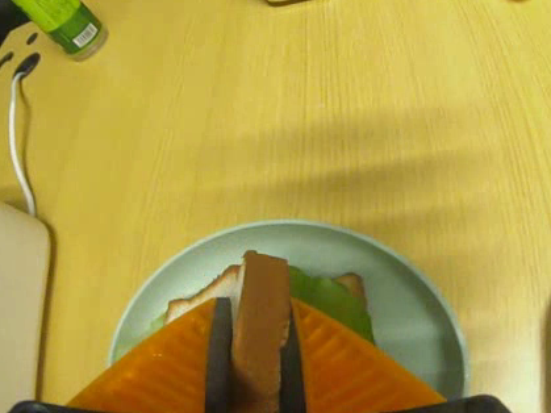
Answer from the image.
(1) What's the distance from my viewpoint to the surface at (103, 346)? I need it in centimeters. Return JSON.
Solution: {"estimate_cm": 27.1}
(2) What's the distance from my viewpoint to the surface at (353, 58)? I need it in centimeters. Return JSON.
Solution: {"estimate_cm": 31.7}
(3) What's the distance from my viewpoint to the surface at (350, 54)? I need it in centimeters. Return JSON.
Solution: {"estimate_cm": 32.0}
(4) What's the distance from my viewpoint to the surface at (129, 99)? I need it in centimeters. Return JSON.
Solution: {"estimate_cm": 39.2}
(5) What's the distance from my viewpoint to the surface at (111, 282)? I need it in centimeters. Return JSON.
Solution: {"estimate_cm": 29.5}
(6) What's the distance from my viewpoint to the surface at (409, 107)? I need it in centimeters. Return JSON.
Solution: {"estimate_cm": 27.9}
